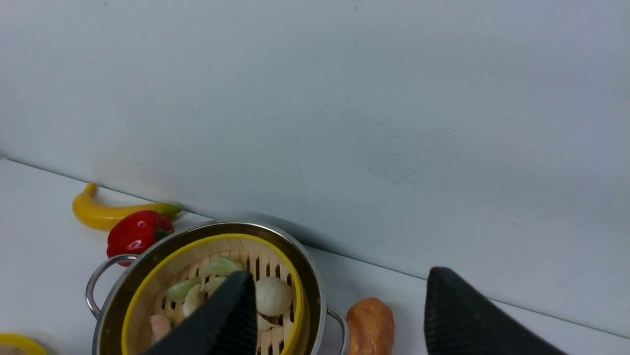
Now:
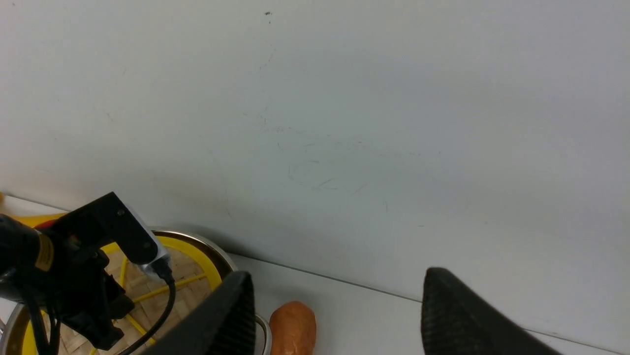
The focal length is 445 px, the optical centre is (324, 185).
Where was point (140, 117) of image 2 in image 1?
[221, 112]
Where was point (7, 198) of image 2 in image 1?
[100, 189]
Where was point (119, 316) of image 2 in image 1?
hidden
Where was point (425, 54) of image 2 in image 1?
[528, 37]
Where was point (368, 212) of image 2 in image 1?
[452, 208]
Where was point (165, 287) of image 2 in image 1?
hidden
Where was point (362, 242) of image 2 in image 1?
[444, 239]
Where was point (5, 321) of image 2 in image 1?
[100, 307]
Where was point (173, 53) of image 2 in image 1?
[253, 48]
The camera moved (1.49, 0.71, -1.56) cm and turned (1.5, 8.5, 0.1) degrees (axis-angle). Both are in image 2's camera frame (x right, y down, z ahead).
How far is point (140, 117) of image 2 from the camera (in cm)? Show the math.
In image 1: (221, 112)
Lens distortion: small
With the camera's turn undone = (221, 112) rotated by (-1.5, -8.5, -0.1) degrees = (149, 121)
Parallax in x = 149 - 140 = 9 px, too small to triangulate
Estimated depth ≈ 51.1 cm
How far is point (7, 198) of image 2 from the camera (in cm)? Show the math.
In image 1: (100, 189)
Lens distortion: small
With the camera's turn undone = (100, 189) rotated by (-1.5, -8.5, -0.1) degrees = (10, 202)
Parallax in y = 202 - 198 = 4 px, too small to triangulate
Estimated depth ≈ 72.1 cm
